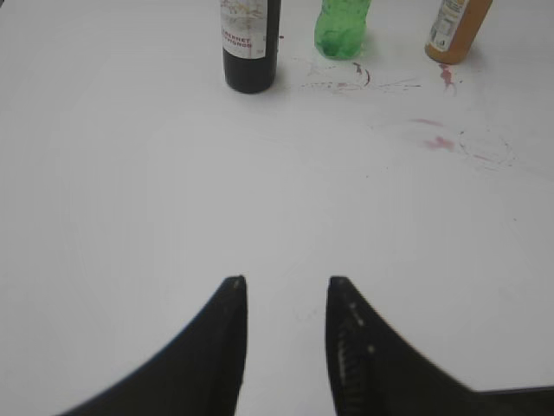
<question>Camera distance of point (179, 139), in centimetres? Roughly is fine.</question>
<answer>45</answer>
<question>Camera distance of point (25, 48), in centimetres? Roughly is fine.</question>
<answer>53</answer>
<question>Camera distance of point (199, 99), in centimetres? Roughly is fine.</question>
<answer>49</answer>
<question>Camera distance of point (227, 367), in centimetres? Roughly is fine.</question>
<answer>9</answer>
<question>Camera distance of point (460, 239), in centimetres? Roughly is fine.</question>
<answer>39</answer>
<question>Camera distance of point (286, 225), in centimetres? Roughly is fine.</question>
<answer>39</answer>
